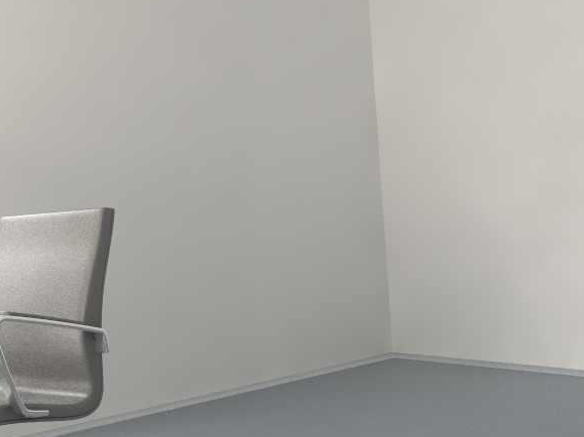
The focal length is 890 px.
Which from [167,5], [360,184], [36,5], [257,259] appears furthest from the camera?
[360,184]

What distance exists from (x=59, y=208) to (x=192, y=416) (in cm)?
124

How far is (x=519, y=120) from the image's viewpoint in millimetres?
5135

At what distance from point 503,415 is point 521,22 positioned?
2.25 m

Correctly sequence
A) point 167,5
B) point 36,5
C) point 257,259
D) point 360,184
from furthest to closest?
point 360,184 → point 257,259 → point 167,5 → point 36,5

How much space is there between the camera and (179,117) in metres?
4.85

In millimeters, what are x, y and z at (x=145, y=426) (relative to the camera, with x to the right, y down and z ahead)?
(-716, 1019, 4337)

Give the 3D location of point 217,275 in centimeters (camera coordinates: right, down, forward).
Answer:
(-42, 32, 498)

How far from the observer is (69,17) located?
14.5ft

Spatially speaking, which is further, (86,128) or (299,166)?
(299,166)

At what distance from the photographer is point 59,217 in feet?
8.93

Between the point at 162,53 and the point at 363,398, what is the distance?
212cm

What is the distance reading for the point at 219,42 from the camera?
199 inches

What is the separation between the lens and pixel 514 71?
5.14 meters

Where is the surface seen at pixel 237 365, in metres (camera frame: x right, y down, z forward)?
(-0.31, 0.83, 5.05)

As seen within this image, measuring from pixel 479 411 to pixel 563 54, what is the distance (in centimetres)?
201

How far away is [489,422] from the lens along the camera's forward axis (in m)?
4.01

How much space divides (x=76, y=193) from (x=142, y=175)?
41 centimetres

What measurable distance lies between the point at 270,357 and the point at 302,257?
0.64m

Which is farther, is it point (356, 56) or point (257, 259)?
point (356, 56)

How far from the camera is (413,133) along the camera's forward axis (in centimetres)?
571

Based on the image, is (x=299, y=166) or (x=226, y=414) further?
(x=299, y=166)

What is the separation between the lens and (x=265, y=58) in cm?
529
